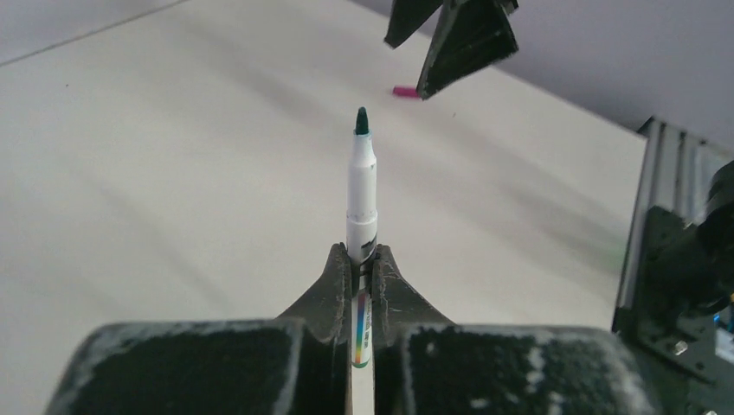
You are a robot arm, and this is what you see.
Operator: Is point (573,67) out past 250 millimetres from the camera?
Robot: Yes.
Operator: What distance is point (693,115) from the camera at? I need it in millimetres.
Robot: 547 millimetres.
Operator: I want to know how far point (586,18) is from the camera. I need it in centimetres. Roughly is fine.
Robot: 54 centimetres.
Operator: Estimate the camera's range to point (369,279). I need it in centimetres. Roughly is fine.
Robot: 11 centimetres.
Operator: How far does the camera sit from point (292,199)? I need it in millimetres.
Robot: 374 millimetres.
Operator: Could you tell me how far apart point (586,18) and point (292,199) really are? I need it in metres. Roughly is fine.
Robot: 0.51 metres.
